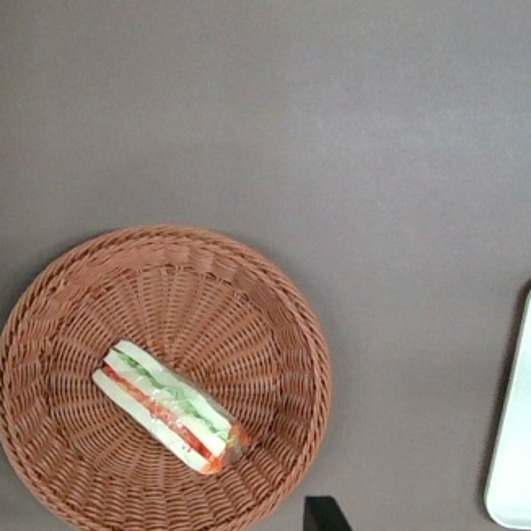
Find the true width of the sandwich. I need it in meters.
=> Something like 0.050 m.
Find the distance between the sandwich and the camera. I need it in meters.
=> Close to 0.512 m.
